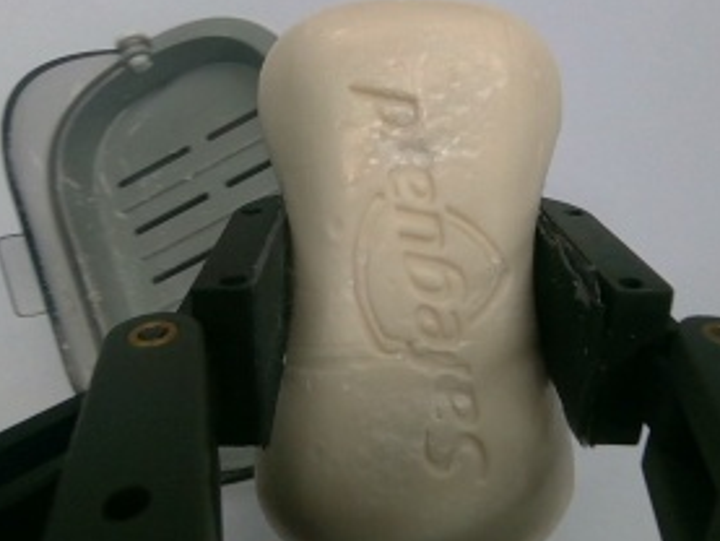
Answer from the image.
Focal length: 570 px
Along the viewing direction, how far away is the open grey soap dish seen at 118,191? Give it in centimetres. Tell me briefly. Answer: From the lens, the open grey soap dish seen at 118,191 is about 17.5 centimetres away.
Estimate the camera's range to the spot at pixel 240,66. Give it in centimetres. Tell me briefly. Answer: The estimated depth of the spot at pixel 240,66 from the camera is 17.7 centimetres.
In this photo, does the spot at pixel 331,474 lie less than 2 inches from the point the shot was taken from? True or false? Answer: false
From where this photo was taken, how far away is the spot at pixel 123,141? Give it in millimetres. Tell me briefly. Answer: Seen from the camera, the spot at pixel 123,141 lies at a depth of 177 millimetres.
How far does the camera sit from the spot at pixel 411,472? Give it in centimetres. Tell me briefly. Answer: Measured from the camera, the spot at pixel 411,472 is 8.9 centimetres away.
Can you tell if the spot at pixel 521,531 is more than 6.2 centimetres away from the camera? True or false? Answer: true
